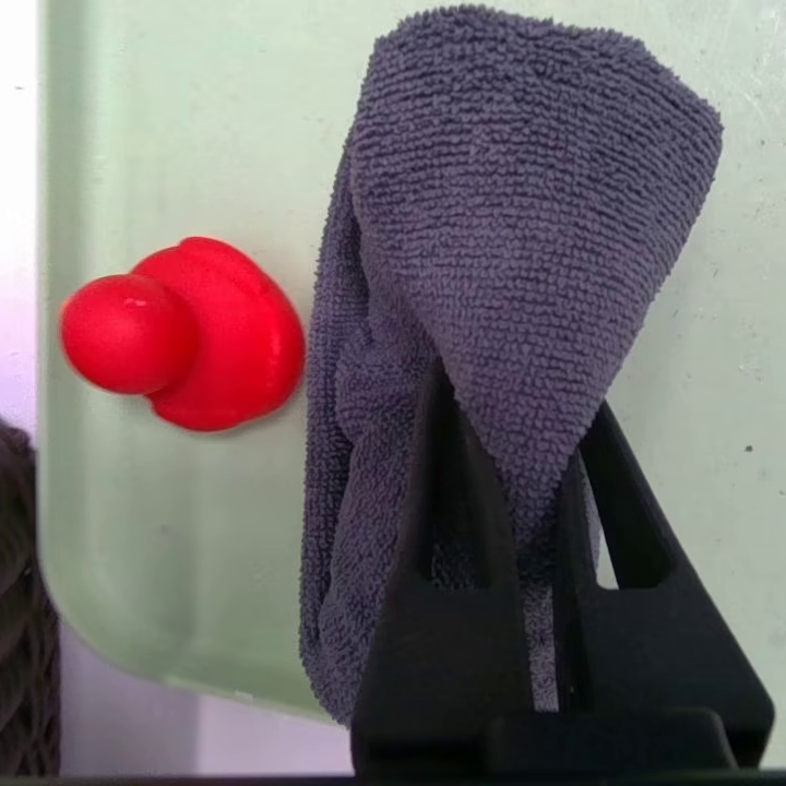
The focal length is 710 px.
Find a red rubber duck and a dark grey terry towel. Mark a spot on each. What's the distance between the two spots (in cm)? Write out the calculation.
Red rubber duck: pixel (179, 329), depth ≈ 15.4 cm
Dark grey terry towel: pixel (533, 151), depth ≈ 9.3 cm
Offset in the image plane ≈ 7.3 cm
Depth offset = 15.4 - 9.3 = 6.1 cm
Total distance = sqrt(offset in the image plane^2 + depth offset^2) = sqrt(7.3^2 + 6.1^2) = 9.5 cm
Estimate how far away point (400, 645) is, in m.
0.073
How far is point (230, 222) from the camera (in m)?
0.179
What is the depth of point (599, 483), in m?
0.105
